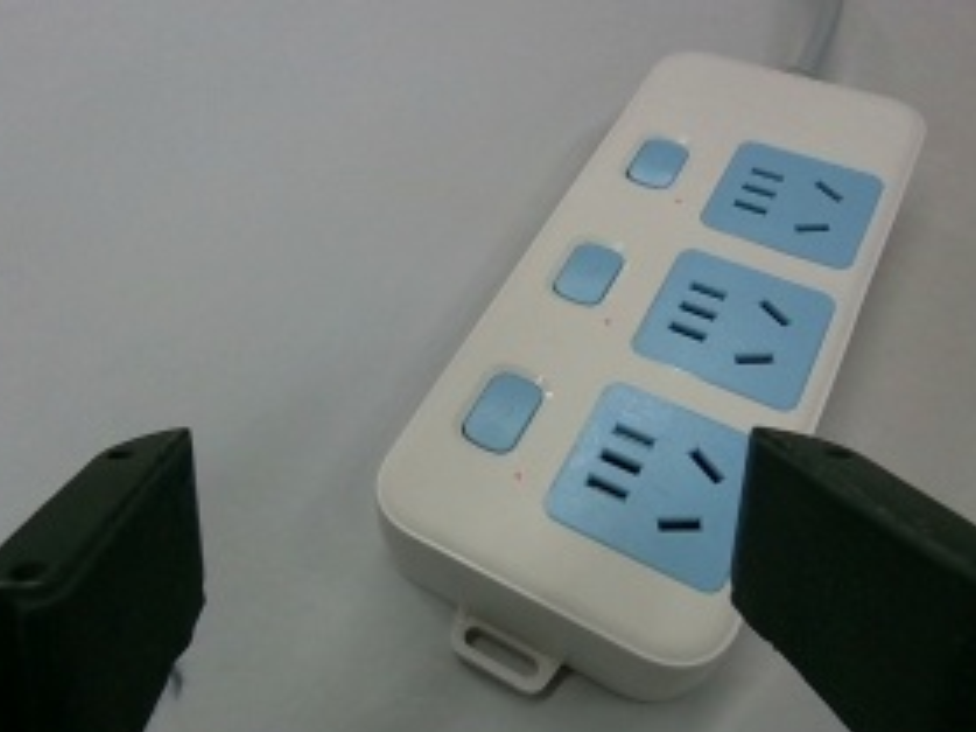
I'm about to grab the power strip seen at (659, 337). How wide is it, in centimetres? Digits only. 6.8
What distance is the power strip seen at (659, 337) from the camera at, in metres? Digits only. 0.163
